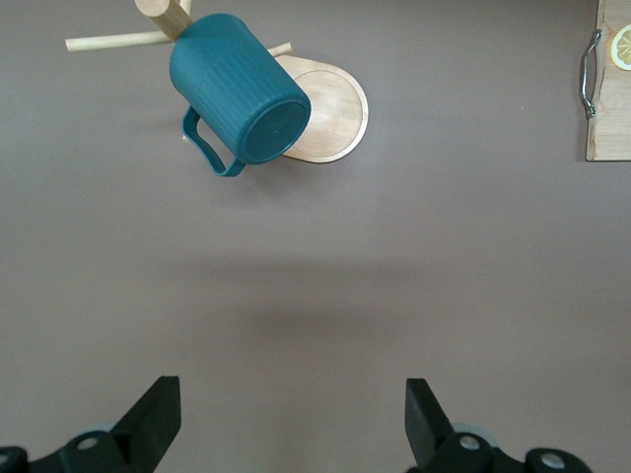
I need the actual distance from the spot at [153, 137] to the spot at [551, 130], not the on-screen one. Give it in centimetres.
58 centimetres
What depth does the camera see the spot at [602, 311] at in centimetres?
59 centimetres
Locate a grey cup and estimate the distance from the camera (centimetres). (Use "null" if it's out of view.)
null
